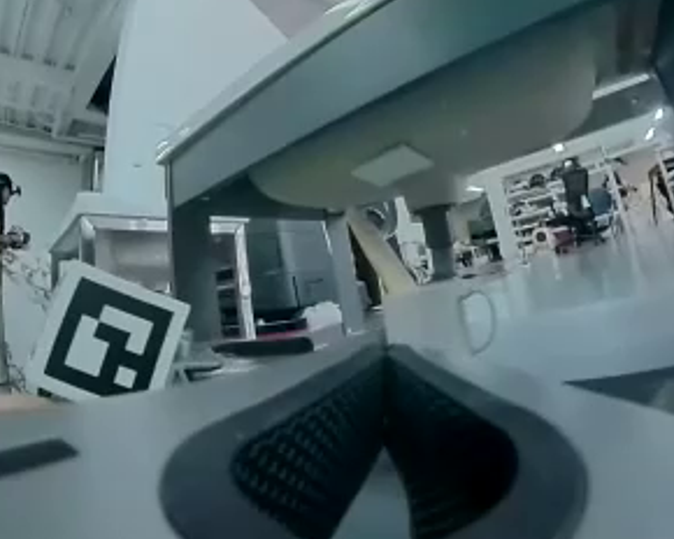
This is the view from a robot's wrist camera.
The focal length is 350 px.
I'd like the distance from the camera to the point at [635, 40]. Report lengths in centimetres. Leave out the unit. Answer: 27.0
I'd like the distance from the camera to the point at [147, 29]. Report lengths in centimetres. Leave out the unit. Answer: 149.6
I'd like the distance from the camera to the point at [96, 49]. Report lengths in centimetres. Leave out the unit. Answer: 240.8
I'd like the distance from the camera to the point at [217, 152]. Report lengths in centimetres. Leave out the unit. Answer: 40.6
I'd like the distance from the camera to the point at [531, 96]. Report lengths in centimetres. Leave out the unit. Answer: 25.3
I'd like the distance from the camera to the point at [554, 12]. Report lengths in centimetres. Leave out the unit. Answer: 14.8
